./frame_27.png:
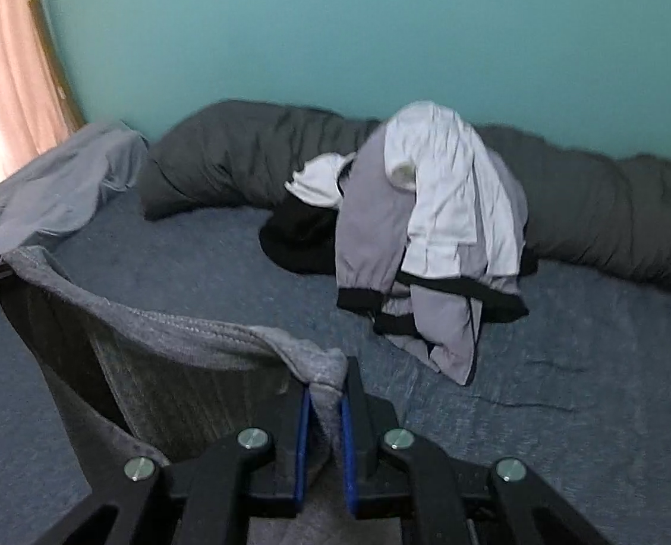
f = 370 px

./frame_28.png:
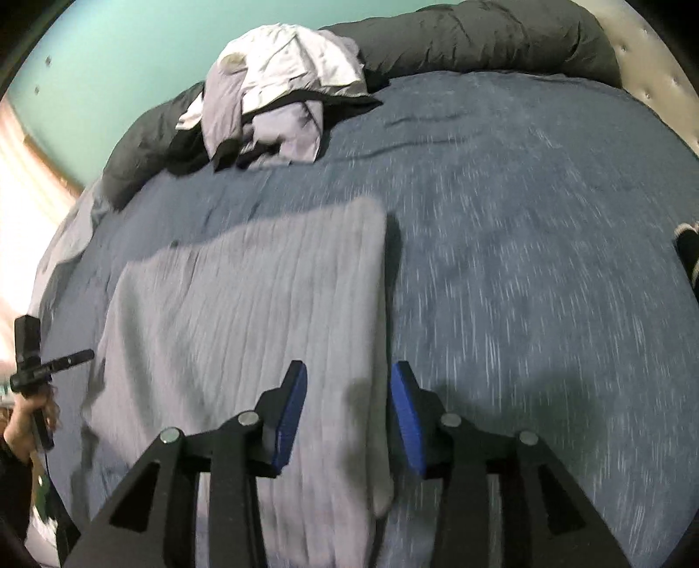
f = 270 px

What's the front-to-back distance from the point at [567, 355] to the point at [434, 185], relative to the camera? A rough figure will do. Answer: Approx. 0.12 meters
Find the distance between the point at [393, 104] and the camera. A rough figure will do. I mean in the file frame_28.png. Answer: Approx. 0.40 meters
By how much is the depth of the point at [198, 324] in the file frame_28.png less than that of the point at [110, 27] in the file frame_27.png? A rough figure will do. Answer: 0.83 meters
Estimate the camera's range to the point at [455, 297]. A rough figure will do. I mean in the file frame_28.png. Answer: Approx. 0.19 meters
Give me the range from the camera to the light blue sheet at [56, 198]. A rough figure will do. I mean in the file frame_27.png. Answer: Approx. 1.00 meters
